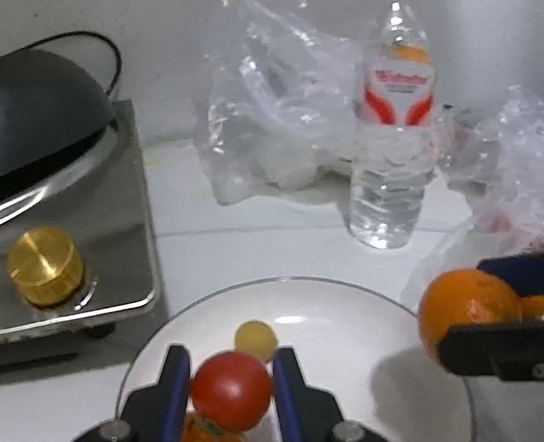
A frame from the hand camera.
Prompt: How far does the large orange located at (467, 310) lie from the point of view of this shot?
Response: 12.0 cm

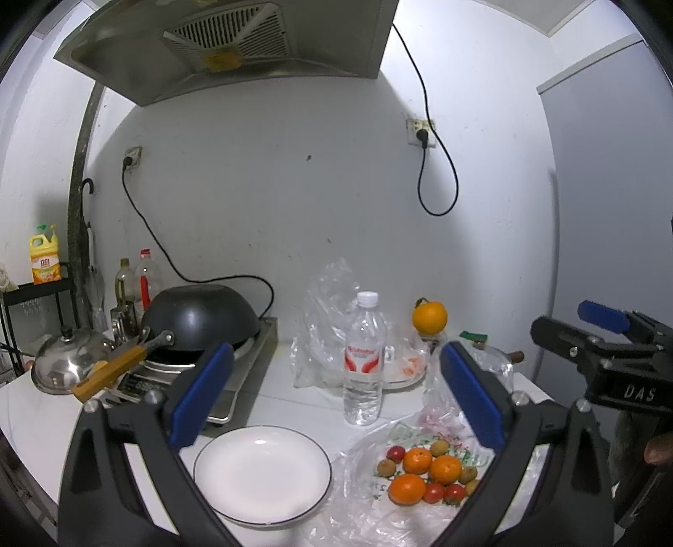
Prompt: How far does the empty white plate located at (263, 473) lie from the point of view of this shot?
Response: 25.5 cm

